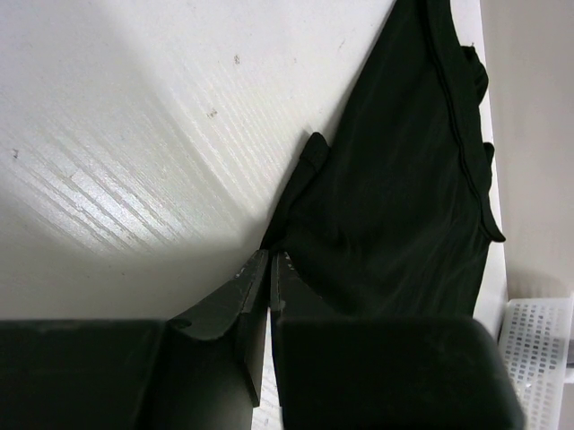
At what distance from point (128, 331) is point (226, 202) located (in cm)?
10.6

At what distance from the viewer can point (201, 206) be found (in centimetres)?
12.8

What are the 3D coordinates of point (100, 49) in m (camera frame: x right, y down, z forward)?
(-0.051, -0.048, 0.097)

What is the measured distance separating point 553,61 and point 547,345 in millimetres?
498

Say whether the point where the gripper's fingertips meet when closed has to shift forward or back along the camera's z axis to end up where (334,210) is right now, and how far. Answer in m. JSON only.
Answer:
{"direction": "forward", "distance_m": 0.037}

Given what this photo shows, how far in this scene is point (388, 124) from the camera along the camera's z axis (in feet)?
0.74

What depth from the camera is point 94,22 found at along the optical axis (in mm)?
96

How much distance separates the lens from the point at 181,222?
0.403ft

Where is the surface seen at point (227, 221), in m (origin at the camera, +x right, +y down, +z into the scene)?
(-0.021, 0.001, 0.139)

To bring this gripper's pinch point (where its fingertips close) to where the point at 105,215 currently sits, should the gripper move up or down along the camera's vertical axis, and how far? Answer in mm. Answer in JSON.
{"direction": "up", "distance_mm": 18}

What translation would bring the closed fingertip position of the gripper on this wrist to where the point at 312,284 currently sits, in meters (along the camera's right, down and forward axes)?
(0.021, 0.016, 0.029)

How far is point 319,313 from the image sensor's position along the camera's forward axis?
0.08m

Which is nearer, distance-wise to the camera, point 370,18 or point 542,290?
point 370,18

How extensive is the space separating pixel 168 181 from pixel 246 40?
6.5 centimetres

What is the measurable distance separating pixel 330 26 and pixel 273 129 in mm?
69

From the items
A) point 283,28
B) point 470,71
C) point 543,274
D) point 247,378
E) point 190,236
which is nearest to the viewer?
point 247,378

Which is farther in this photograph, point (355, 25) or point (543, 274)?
point (543, 274)

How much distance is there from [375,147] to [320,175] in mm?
57

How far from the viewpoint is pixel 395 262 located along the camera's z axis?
246 millimetres

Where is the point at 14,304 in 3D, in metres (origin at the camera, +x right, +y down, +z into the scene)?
(-0.068, 0.022, 0.088)

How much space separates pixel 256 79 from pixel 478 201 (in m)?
0.35

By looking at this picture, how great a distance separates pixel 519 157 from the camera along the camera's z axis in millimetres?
507

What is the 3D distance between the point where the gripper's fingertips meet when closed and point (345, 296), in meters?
0.07

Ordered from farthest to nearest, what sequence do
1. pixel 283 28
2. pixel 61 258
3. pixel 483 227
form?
pixel 483 227 → pixel 283 28 → pixel 61 258

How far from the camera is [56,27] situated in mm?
89

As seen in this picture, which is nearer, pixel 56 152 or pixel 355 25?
pixel 56 152

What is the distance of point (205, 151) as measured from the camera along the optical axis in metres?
0.13
